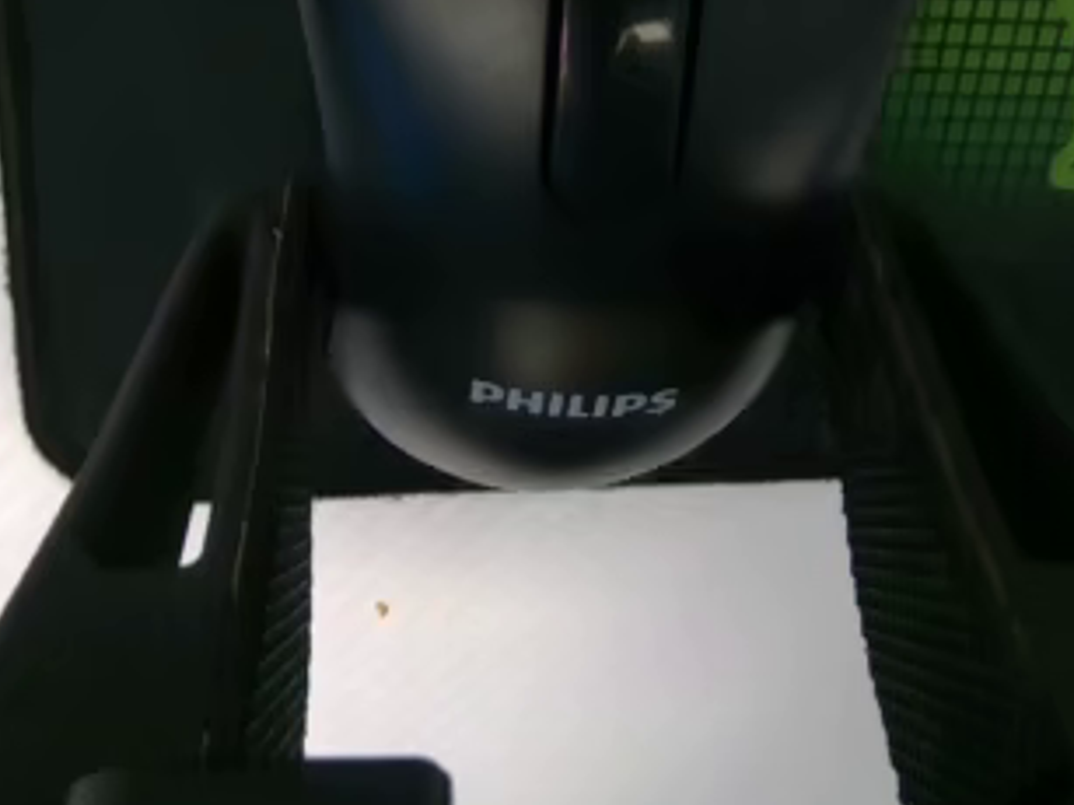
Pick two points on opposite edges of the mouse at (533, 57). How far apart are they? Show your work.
Physical span: about 5.2 cm
Endpoints: (313, 57), (893, 57)
Span in pixels = 893 - 313 = 580 px
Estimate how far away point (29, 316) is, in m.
0.162
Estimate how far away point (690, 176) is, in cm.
9.9
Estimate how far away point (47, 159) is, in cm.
15.3
